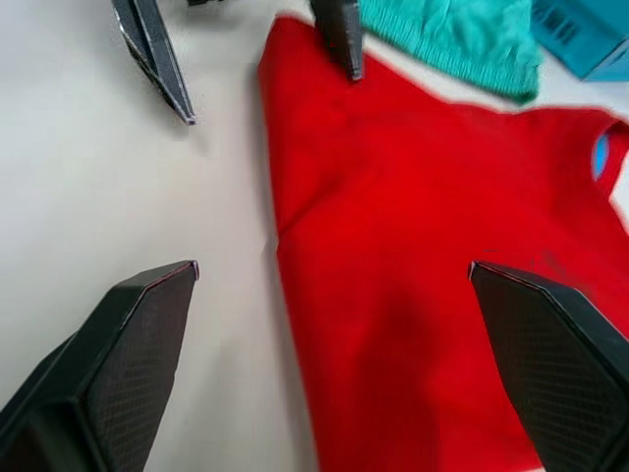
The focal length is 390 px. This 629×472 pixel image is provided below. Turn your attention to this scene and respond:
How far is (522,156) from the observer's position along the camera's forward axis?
0.792 ft

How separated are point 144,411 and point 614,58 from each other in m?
0.461

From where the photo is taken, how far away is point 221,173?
168 mm

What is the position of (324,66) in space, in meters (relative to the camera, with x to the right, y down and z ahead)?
(0.004, -0.081, 0.191)

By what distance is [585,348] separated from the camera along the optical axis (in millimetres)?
61

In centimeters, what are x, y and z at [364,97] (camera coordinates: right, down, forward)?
(2.5, -6.9, 20.1)

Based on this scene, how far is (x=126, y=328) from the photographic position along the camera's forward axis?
64mm

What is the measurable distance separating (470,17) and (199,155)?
0.277 m

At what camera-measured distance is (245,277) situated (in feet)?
0.472

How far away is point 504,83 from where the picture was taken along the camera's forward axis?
0.313 m

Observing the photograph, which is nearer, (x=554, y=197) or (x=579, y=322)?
(x=579, y=322)

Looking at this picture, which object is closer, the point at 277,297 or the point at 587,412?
the point at 587,412

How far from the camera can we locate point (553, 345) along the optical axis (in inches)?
2.67

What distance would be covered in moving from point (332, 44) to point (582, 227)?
16.7 cm

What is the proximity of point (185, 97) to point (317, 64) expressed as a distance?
0.232 feet

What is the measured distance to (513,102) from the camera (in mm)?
313

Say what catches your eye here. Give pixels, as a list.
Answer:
- shirt (443, 246)

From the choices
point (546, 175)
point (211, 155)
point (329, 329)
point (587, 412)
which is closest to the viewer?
point (587, 412)
